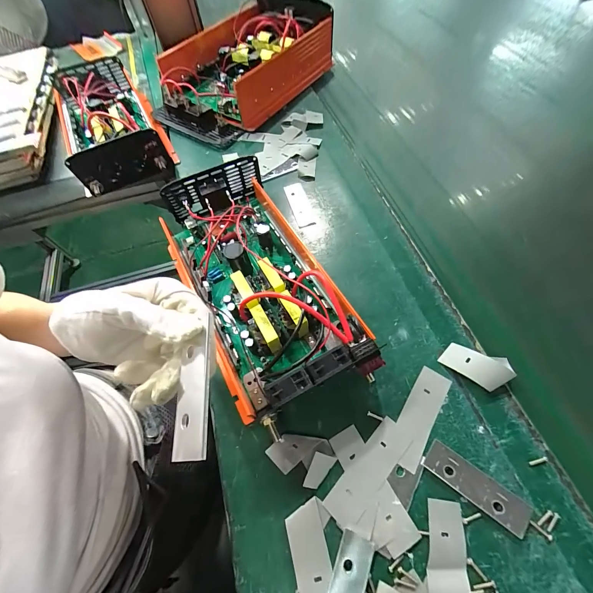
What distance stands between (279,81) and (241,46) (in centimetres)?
13.7

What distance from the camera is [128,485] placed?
28.8 centimetres

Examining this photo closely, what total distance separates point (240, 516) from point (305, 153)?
1.515 feet

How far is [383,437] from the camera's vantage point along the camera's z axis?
25.8 centimetres

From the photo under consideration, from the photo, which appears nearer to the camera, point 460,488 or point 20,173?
point 460,488

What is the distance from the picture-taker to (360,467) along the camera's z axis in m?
0.250

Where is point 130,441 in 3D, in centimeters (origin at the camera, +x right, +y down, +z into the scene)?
(-18.8, 16.4, 31.7)

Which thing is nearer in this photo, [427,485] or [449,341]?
[427,485]

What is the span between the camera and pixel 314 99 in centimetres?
50.6

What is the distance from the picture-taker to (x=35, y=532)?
15.8 centimetres

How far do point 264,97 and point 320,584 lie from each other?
0.606 metres

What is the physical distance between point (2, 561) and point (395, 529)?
24.8cm

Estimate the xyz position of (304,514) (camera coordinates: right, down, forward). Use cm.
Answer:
(0.7, 18.4, 23.6)

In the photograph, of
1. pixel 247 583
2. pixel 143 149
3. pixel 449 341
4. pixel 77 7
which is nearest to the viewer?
pixel 247 583

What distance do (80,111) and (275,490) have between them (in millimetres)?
679

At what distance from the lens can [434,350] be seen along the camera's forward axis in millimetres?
293

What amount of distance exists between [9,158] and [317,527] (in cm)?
62.7

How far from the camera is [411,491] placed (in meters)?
0.237

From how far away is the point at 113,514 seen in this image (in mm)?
264

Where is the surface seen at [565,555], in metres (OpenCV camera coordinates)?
(0.205, 0.197, 0.213)

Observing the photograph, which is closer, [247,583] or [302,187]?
[247,583]

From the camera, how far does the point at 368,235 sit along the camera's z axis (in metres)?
0.366

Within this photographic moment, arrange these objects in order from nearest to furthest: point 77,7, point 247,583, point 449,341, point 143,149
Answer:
point 247,583, point 449,341, point 143,149, point 77,7
